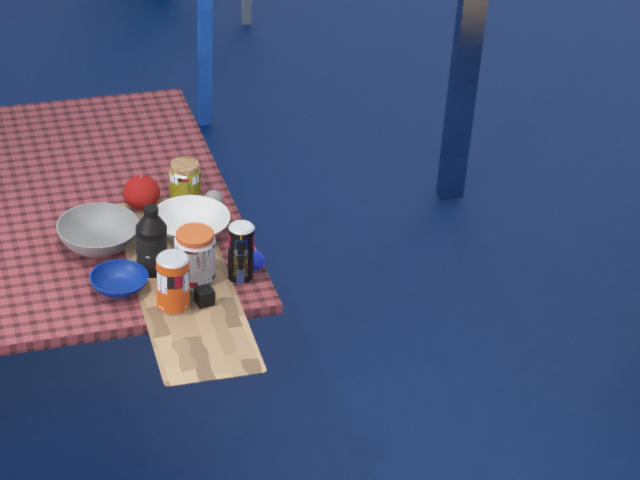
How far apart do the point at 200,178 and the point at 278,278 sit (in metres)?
0.92

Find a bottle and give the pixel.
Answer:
(150,238)

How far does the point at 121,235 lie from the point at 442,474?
0.99 meters

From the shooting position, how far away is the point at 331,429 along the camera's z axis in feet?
11.55

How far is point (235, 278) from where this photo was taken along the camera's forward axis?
2.93 meters

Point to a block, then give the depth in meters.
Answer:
(204, 296), 2.856 meters

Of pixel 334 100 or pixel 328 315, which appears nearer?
pixel 328 315

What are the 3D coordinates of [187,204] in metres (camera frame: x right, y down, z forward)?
(-0.297, -0.079, 3.146)

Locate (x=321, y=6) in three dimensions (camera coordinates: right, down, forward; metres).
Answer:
(0.006, -0.924, 5.565)

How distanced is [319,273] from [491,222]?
2.013 feet

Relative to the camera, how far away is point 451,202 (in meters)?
4.42

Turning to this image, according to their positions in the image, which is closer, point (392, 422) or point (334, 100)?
point (392, 422)

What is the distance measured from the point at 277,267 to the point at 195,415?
68.2 cm

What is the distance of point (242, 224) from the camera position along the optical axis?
2.89 meters

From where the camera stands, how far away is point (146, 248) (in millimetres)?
2908

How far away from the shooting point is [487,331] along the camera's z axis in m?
3.88

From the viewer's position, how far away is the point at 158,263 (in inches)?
109.89

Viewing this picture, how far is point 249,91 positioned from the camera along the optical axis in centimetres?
495.6

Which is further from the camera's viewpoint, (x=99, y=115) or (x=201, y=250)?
(x=99, y=115)
